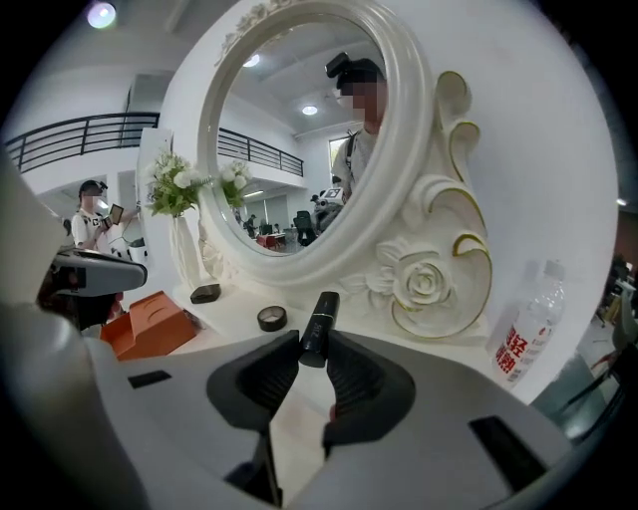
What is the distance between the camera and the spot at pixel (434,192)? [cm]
about 11.5 centimeters
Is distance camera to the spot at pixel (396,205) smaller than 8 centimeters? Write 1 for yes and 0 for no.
0
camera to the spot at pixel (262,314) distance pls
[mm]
about 239 millimeters
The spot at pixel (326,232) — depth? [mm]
about 184 millimeters
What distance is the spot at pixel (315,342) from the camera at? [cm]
about 10.7 centimeters
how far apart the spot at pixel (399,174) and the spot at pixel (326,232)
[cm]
about 10.3 centimeters
